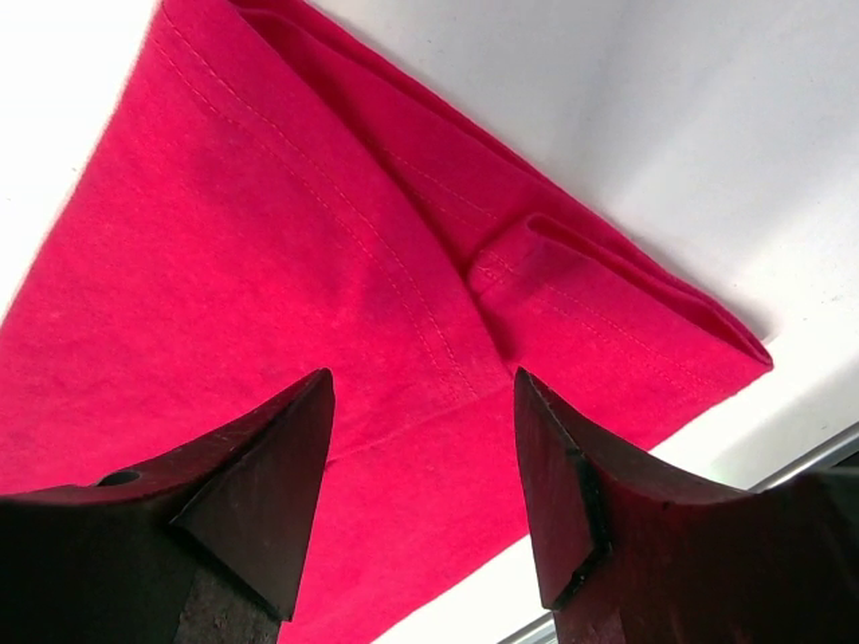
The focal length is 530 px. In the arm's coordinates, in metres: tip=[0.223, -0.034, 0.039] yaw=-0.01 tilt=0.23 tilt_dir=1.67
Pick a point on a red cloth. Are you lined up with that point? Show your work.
Red cloth: pixel (285, 211)
Spot straight below the gripper: (426, 329)
Error right in the picture ≈ -0.038 m
Error up in the picture ≈ 0.041 m
Picture right, in the arm's axes = (cos(yaw), sin(yaw)) = (cos(-0.01), sin(-0.01)) = (1.000, -0.010)
Picture up, in the arm's axes = (-sin(yaw), cos(yaw)) = (0.010, 1.000)
Move = error right · picture right + error up · picture up = -0.038 · (1.000, -0.010) + 0.041 · (0.010, 1.000) = (-0.038, 0.041) m
Goal = tip + move = (0.223, -0.034) + (-0.038, 0.041) = (0.185, 0.007) m
Distance to move = √((-0.038)² + 0.041²) = 0.056 m
Lined up (within 0.02 m)? 0.056 ≥ 0.02, so no
